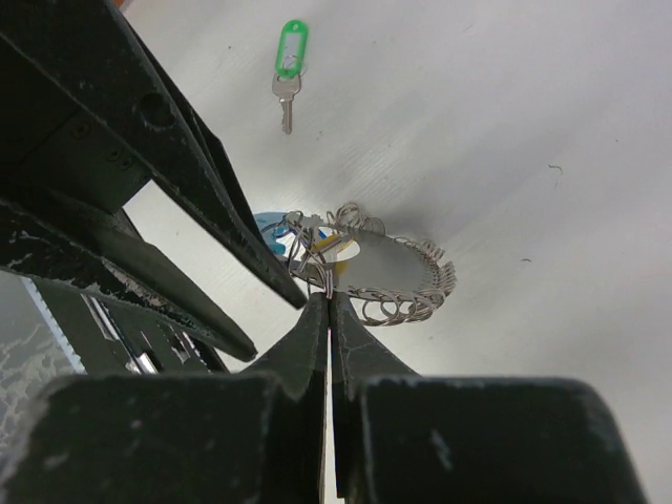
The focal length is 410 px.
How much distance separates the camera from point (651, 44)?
0.27 metres

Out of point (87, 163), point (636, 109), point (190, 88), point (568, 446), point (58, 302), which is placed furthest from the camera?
point (58, 302)

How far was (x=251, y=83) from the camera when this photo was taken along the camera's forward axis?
1.143 feet

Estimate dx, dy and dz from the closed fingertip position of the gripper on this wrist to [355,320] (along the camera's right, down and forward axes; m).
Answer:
(0.007, 0.002, -0.037)

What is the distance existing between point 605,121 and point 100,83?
12.07 inches

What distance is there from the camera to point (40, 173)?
0.12 meters

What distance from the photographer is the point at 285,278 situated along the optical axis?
136 millimetres

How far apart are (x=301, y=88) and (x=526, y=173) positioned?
188 millimetres

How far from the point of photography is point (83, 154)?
0.12 m

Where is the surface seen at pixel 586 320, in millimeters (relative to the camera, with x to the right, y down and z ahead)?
(174, 47, 282)

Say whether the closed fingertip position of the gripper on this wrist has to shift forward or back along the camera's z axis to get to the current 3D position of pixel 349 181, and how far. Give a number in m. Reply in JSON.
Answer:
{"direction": "forward", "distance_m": 0.177}

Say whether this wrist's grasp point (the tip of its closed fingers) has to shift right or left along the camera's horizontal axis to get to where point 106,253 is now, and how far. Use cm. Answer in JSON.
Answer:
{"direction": "left", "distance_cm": 6.0}

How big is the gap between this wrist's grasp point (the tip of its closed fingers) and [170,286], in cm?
5.5

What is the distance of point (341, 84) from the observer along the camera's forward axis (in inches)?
12.89

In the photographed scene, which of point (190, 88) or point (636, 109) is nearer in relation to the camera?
point (636, 109)

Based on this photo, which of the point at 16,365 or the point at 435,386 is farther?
the point at 16,365

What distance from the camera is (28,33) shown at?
0.08m

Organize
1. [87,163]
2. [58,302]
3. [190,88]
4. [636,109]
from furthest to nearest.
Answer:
[58,302], [190,88], [636,109], [87,163]

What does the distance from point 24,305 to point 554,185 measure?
1.642 feet

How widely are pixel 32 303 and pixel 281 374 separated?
1.479ft

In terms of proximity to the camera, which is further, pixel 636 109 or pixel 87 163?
pixel 636 109

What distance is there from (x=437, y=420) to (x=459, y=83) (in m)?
0.32

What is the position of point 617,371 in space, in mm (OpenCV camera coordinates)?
(193, 80, 277)

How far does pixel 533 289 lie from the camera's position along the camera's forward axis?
291 mm

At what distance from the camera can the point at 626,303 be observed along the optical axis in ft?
0.90

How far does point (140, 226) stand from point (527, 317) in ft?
1.12

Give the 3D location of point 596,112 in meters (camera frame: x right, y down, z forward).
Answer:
(0.179, -0.097, 0.279)
